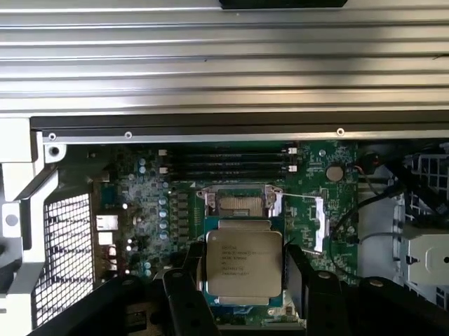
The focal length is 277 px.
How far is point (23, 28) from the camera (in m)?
0.34
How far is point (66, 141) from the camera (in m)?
0.18
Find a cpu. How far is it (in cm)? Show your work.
Location: (243, 260)
Edge pixels: (243, 220), (243, 301)
Span in pixels = 301 - 220 = 81 px
Actual span ~ 4.0 cm
Distance = focal length * actual span / span in pixels = 277 * 4.0 / 81 = 13.7 cm
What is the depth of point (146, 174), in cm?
33.1
